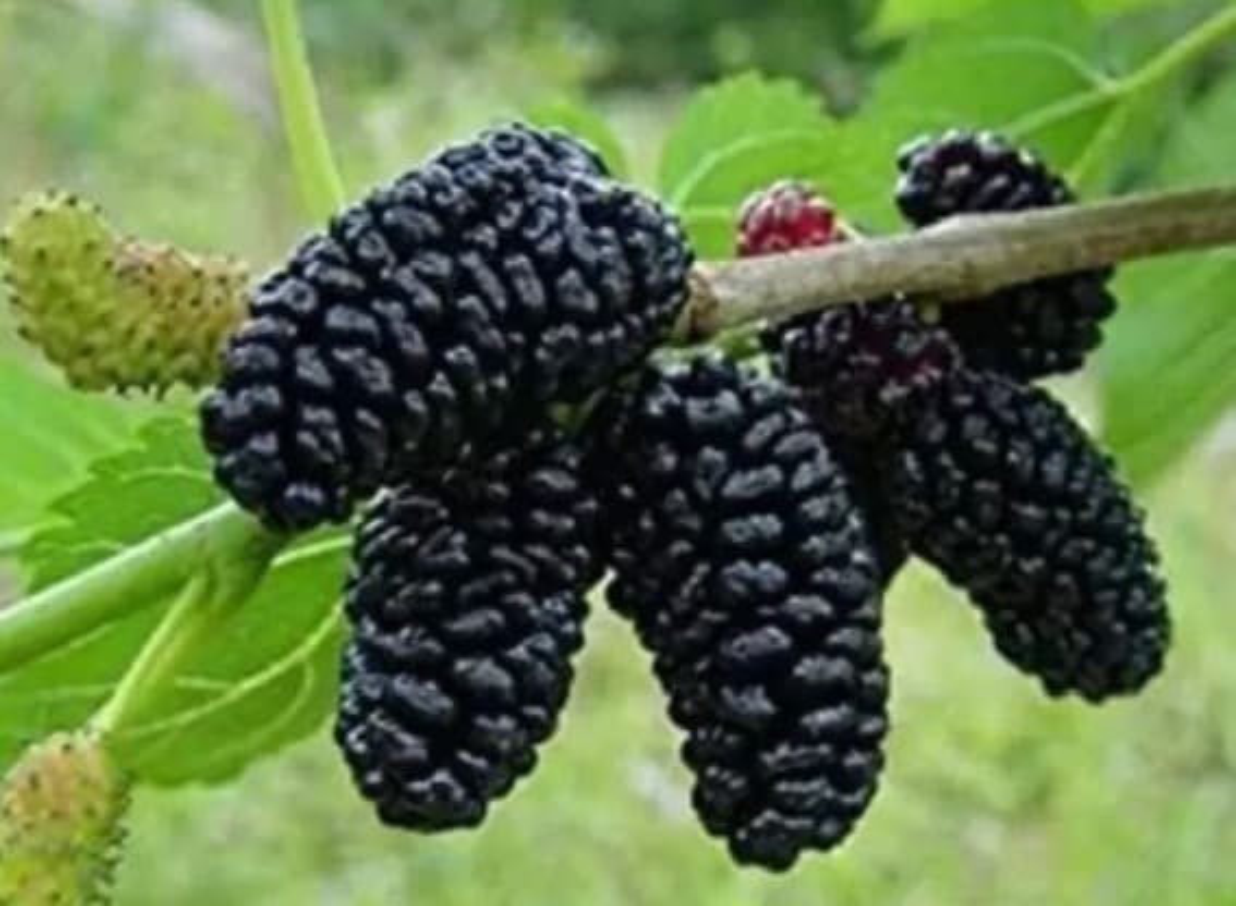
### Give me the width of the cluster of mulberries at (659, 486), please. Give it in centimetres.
approximately 5.5 cm

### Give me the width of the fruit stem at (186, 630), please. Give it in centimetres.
approximately 0.2 cm

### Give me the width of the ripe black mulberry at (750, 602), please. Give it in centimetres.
approximately 1.4 cm

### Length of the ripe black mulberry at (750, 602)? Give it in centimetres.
approximately 2.8 cm

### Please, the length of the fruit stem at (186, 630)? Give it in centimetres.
approximately 1.4 cm

